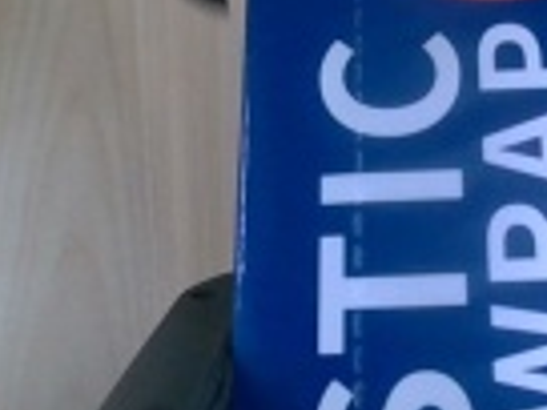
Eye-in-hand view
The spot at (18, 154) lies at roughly 9.5 inches from the camera.
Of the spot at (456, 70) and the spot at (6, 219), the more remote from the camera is the spot at (6, 219).
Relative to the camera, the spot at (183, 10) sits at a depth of 9.9 inches.
